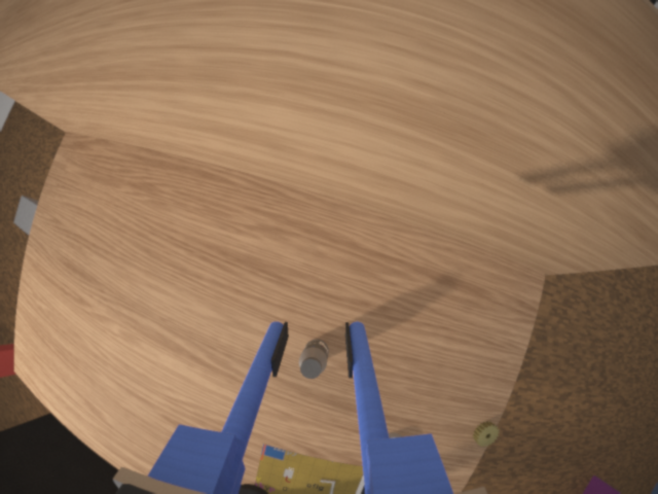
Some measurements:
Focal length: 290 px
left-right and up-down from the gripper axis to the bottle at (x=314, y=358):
left: 0.7 inches; down: 5.9 inches
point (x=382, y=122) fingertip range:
7.3 inches
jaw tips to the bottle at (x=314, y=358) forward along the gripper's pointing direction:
8.0 inches
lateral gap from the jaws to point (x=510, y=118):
right: 5.4 inches
